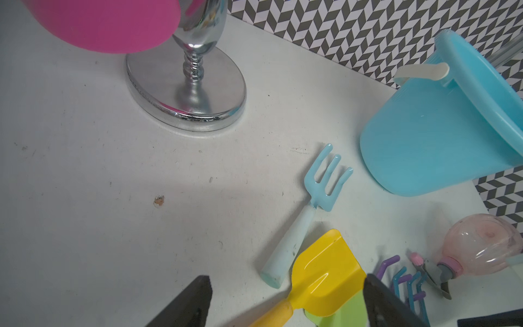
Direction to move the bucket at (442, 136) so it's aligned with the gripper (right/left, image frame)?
left

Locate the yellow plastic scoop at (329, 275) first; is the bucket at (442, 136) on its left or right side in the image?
right

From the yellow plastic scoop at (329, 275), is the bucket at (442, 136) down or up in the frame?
up

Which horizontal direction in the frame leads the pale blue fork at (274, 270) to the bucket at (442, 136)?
right

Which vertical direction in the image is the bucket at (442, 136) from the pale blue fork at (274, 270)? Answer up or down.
up

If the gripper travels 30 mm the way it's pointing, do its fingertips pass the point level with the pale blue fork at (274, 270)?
no

